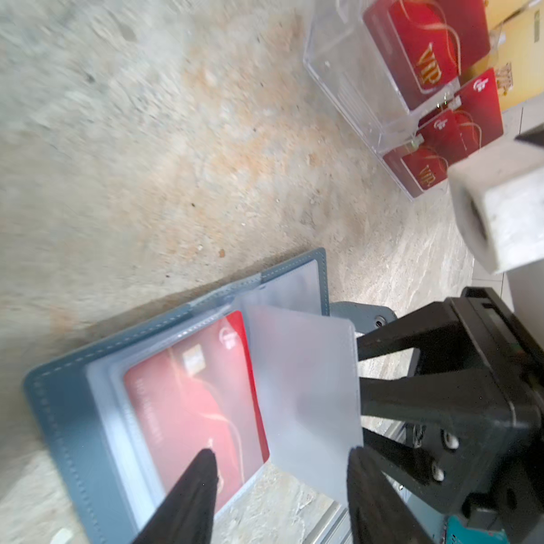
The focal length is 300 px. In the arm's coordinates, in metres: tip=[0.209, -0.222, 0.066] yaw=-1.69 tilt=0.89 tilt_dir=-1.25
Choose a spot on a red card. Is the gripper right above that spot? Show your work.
Red card: pixel (189, 388)
Where the gripper would land: (189, 410)
Offset right in the picture: about 0.000 m
Offset up in the picture: about 0.009 m
Picture right, in the arm's axes = (cos(yaw), sin(yaw)) = (cos(-1.69), sin(-1.69)) = (-0.119, -0.993)
Picture up, in the arm's axes = (-sin(yaw), cos(yaw)) = (0.993, -0.119)
Move = offset right * picture right + offset up * picture up = 0.000 * (-0.119, -0.993) + 0.009 * (0.993, -0.119) = (0.009, -0.001) m
New position = tip + move = (0.209, -0.222) + (0.009, -0.001) = (0.218, -0.223) m
Distance to move = sqrt(0.009^2 + (-0.001)^2) = 0.009 m
Lined up (within 0.02 m)? 0.009 < 0.02, so yes
